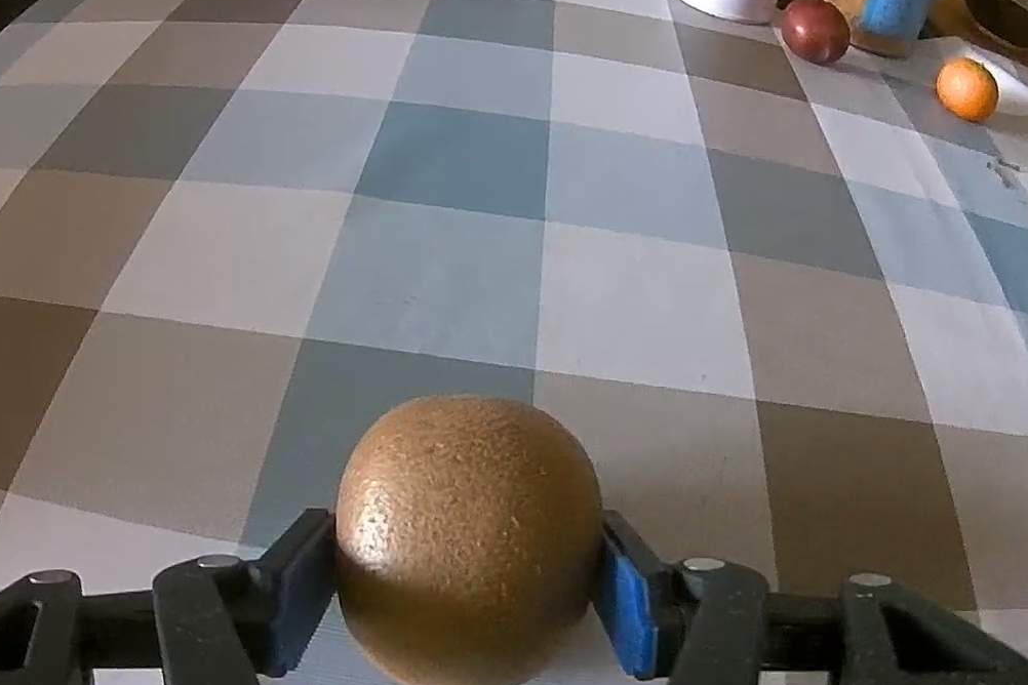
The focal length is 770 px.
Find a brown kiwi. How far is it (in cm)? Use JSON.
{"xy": [468, 538], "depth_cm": 11.7}
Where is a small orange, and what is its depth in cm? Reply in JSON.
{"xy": [967, 89], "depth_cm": 34.2}
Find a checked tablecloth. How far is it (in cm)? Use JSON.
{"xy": [360, 195], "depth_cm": 25.1}
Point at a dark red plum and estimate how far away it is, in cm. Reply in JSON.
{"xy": [817, 31], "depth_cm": 34.8}
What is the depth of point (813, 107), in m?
0.33
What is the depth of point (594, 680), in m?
0.15
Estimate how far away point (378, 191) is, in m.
0.25
